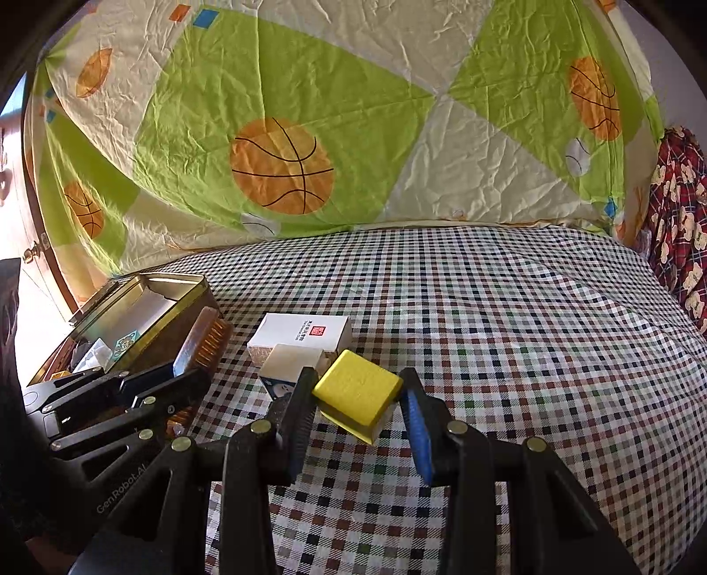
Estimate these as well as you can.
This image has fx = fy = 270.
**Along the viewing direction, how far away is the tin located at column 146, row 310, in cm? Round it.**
Around 30 centimeters.

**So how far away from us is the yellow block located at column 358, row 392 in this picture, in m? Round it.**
About 0.10 meters from the camera.

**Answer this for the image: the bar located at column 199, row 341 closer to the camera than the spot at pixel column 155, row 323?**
yes

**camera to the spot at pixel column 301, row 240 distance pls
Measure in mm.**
Close to 434 millimeters.

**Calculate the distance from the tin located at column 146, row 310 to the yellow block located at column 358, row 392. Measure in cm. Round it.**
The distance is about 36 centimeters.

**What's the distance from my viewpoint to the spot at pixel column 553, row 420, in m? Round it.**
Around 0.13 meters.

